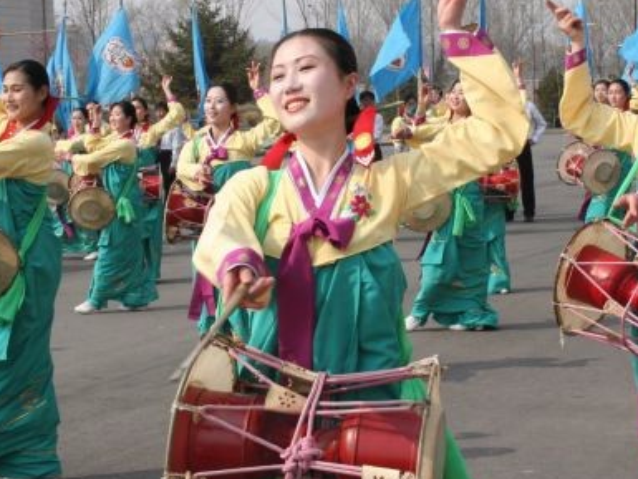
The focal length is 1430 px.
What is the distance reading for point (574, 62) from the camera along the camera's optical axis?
550cm

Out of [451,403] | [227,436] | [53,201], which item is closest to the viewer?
[227,436]

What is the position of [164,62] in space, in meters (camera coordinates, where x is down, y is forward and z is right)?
(-4.95, 39.80, -4.30)

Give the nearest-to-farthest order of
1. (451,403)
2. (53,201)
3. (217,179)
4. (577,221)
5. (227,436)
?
1. (227,436)
2. (451,403)
3. (217,179)
4. (53,201)
5. (577,221)

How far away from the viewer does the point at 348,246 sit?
3.69 metres

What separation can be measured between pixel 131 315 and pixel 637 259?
726 centimetres

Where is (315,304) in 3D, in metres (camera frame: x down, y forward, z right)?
(0.17, 3.67, -0.01)

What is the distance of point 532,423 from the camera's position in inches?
289

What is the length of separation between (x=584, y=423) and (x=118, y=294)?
5.78 metres

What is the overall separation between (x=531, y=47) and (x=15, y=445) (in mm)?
54343

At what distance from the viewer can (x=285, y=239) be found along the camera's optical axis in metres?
3.72

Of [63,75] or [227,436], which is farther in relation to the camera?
[63,75]

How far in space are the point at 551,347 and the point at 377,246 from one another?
618 cm

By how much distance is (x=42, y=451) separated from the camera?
21.1ft

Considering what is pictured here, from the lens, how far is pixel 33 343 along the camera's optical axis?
6.50m

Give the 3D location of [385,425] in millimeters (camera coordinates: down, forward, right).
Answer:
(432, 3336, 154)

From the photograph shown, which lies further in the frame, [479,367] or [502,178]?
[502,178]

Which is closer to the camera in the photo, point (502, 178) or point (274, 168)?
point (274, 168)

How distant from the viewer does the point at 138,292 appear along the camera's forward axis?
12299 millimetres

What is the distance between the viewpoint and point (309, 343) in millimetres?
3632

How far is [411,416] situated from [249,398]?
42 centimetres

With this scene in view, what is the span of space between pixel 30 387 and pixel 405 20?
1088 centimetres

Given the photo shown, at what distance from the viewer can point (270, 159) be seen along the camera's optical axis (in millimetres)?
3871
